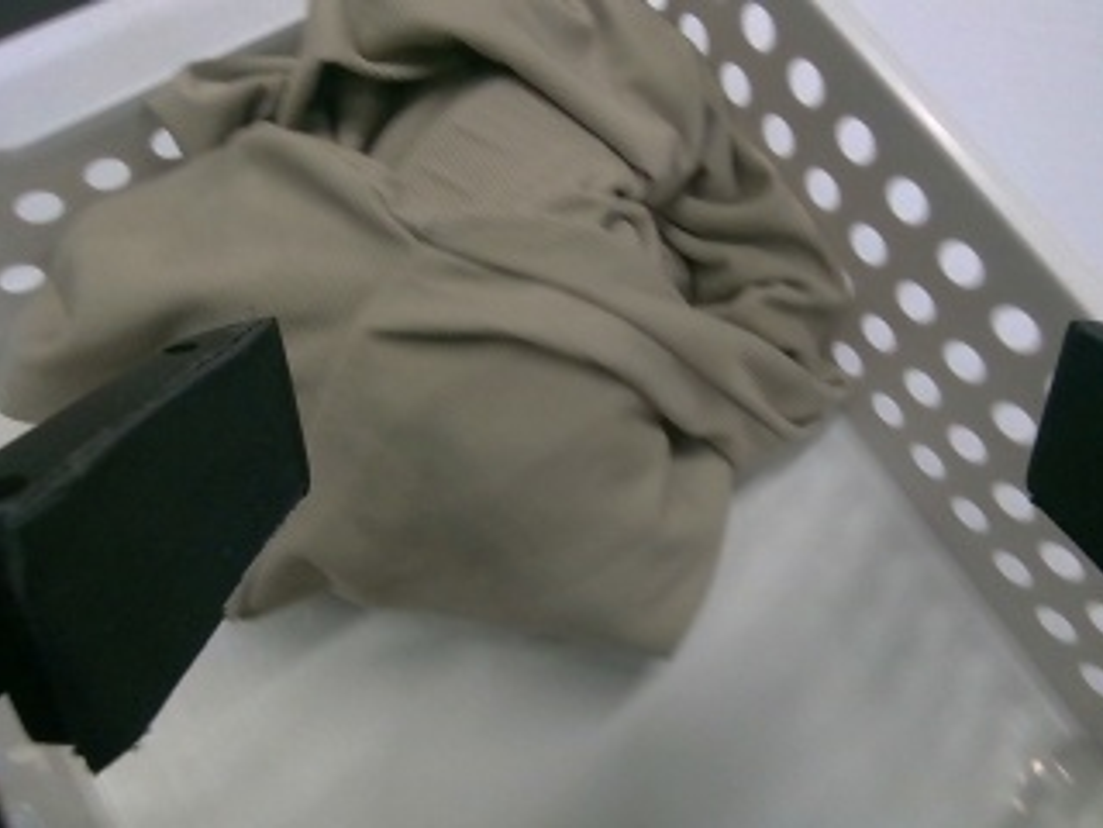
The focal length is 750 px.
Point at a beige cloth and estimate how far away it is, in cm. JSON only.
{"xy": [473, 191], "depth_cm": 13.1}
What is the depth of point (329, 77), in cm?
14.3
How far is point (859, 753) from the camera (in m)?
0.174
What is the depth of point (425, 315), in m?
0.118
